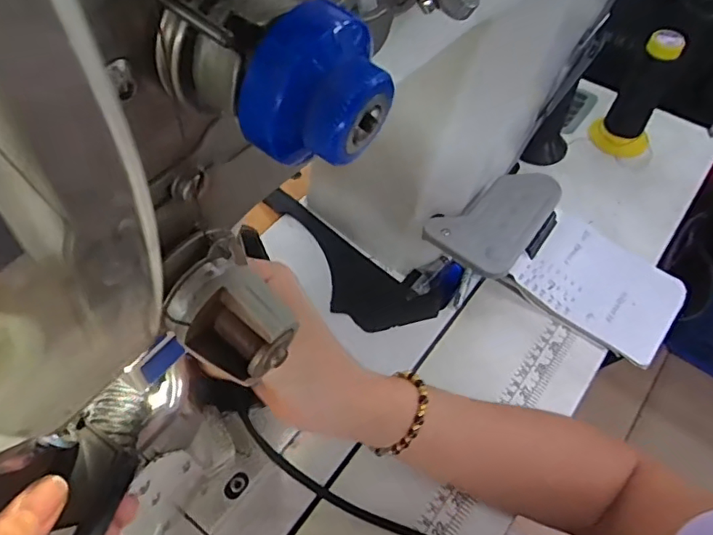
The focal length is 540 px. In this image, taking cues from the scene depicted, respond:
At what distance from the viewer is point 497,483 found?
33.9 cm

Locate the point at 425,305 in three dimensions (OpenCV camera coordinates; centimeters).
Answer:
(6.1, 3.4, 48.1)

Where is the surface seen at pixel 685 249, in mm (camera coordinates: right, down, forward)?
(389, -21, 644)

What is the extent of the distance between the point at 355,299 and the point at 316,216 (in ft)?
0.30

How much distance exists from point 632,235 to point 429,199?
0.30 metres

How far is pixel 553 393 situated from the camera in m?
0.45

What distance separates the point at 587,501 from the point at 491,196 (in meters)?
0.23

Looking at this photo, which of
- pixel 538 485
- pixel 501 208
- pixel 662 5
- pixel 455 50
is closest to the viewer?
pixel 455 50

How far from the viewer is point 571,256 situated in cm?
52.2

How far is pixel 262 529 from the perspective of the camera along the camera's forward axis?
0.38 meters

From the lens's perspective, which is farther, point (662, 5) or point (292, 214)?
point (662, 5)

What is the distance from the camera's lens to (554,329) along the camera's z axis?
48.3 centimetres

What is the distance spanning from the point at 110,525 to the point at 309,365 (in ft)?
0.34

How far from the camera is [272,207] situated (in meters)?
0.52

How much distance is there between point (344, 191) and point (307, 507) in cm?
24.7

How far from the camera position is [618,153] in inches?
26.16

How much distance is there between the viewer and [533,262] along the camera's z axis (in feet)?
1.68

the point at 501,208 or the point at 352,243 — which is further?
the point at 352,243

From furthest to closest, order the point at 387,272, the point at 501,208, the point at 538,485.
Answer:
1. the point at 387,272
2. the point at 501,208
3. the point at 538,485

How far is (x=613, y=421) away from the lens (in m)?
1.61

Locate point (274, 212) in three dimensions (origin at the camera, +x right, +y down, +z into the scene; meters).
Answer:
(-0.078, -0.052, 0.517)

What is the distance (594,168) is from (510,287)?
0.21 metres

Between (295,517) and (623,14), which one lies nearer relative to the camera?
(295,517)
